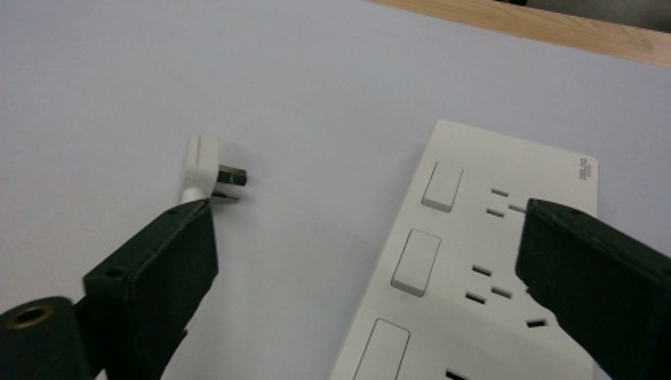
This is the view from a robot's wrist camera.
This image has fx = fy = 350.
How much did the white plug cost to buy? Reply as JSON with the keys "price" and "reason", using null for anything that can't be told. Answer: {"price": null, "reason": "The photo doesn't show what the plug cost."}
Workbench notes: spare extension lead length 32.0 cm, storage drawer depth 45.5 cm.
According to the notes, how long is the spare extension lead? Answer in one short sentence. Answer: The spare extension lead is 32.0 cm long.
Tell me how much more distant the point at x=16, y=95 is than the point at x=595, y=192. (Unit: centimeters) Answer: 10.9
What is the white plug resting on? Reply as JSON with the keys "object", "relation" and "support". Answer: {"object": "white plug", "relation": "on", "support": "pale tabletop"}
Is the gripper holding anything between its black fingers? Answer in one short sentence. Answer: No, the gripper's fingers are open and nothing is held between them.
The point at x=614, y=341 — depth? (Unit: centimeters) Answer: 6.7
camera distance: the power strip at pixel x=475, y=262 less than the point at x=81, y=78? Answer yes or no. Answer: yes
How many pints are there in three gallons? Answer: 24 pints
